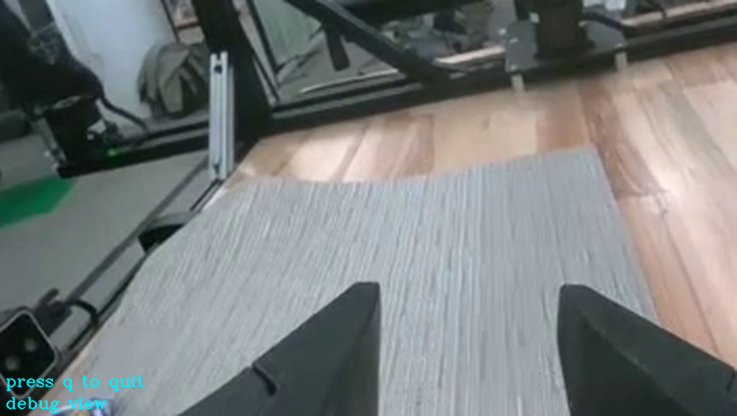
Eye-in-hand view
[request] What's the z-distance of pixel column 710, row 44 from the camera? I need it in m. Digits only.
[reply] 0.667
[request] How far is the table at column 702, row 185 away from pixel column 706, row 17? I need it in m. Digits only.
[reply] 0.348
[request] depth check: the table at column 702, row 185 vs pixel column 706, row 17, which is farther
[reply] pixel column 706, row 17
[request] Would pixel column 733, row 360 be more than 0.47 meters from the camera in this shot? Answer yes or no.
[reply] no
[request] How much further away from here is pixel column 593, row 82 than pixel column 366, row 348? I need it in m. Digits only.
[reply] 0.574
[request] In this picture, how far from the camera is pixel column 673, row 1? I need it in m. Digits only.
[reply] 0.768
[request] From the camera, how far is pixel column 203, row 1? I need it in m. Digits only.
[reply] 0.721
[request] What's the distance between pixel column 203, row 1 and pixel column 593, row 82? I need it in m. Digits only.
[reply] 0.413
